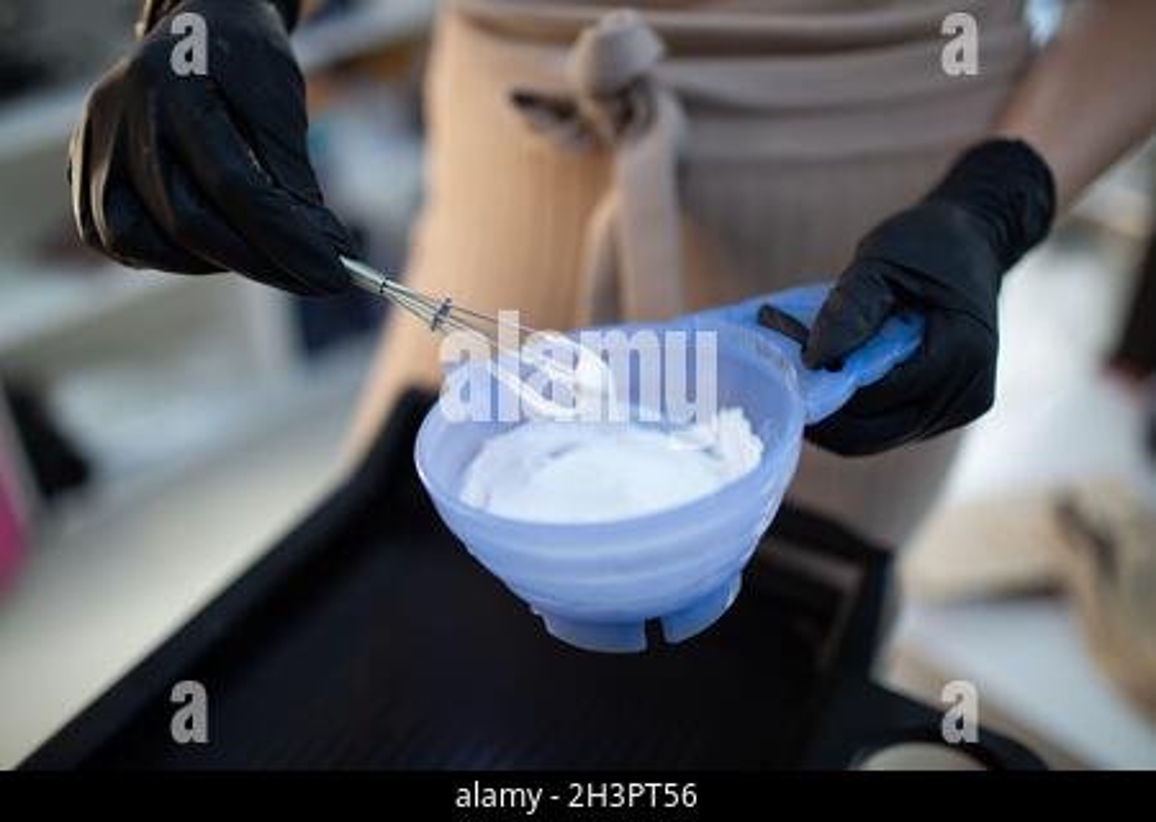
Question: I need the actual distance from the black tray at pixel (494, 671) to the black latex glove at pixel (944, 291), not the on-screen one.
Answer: 9.1 inches

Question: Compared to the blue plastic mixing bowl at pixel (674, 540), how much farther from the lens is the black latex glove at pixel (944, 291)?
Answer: 3.4 inches

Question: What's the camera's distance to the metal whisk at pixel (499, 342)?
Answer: 22.3 inches

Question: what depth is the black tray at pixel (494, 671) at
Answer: 24.5 inches

